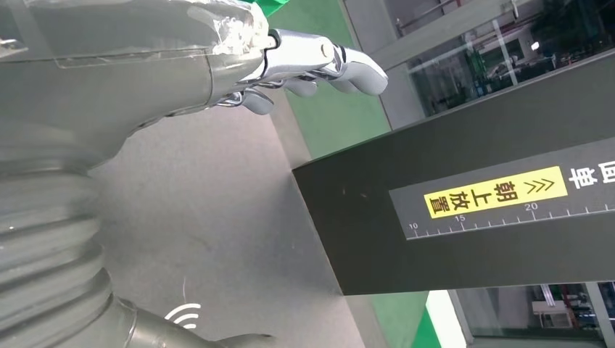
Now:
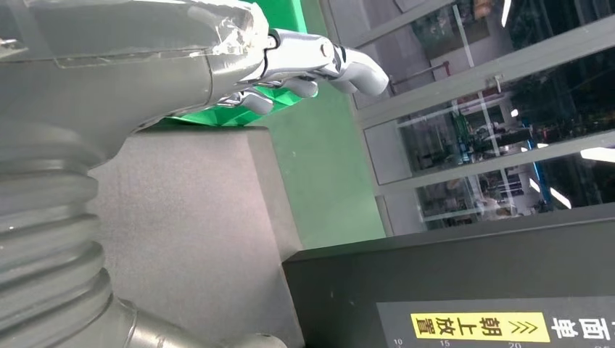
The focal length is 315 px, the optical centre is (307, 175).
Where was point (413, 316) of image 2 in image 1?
[427, 197]
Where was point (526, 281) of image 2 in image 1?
[541, 136]
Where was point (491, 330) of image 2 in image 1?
[506, 195]
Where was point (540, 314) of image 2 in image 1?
[557, 168]
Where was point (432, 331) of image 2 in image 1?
[447, 208]
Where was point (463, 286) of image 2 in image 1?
[475, 155]
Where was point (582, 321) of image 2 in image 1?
[601, 166]
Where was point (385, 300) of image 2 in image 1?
[397, 186]
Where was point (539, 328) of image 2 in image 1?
[556, 182]
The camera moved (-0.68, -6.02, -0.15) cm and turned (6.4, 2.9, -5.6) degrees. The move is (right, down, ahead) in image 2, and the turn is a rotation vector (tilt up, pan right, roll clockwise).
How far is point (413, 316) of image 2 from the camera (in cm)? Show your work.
In image 1: (427, 197)
Lens distortion: small
Without the rotation = (427, 197) rotated by (-6.4, -2.9, 5.6) degrees = (406, 243)
Disparity in y = 243 - 316 = -73 px
Pixels from centre = 243 - 175 = 68 px
Depth = (focal length * move down - pixels from centre * move ahead) / disparity = (315 * (-6.02) - 68 * (-0.15)) / (-73) = (-1896.3 - (-10.2)) / (-73) = -1886.1 / (-73) = 25.8 cm
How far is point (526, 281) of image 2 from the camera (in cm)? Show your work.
In image 1: (541, 136)
Lens distortion: small
Without the rotation = (541, 136) rotated by (-6.4, -2.9, 5.6) degrees = (517, 193)
Disparity in y = 193 - 281 = -88 px
Pixels from centre = 193 - 175 = 18 px
Depth = (focal length * move down - pixels from centre * move ahead) / disparity = (315 * (-6.02) - 18 * (-0.15)) / (-88) = (-1896.3 - (-2.7)) / (-88) = -1893.6 / (-88) = 21.5 cm
